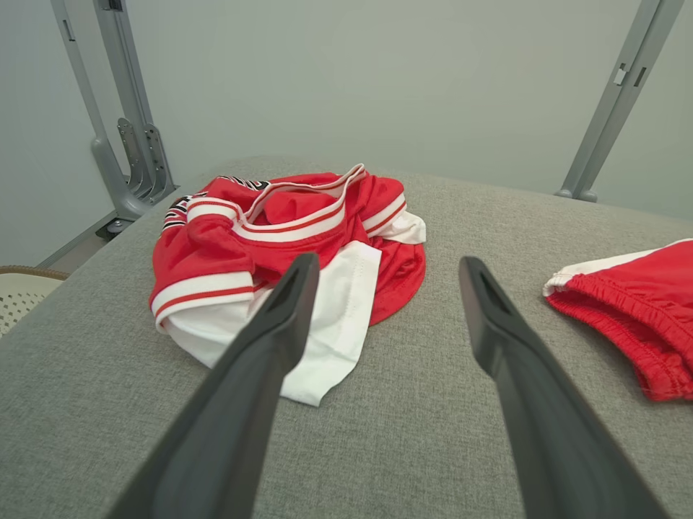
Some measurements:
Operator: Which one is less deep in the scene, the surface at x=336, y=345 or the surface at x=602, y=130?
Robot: the surface at x=336, y=345
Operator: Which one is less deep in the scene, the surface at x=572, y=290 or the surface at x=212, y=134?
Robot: the surface at x=572, y=290
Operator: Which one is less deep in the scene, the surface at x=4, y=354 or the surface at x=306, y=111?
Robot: the surface at x=4, y=354
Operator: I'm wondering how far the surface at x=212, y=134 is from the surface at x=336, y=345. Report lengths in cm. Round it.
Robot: approximately 74 cm
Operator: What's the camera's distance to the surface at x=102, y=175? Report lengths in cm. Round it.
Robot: approximately 75 cm
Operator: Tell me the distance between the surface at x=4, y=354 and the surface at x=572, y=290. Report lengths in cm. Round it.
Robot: approximately 40 cm
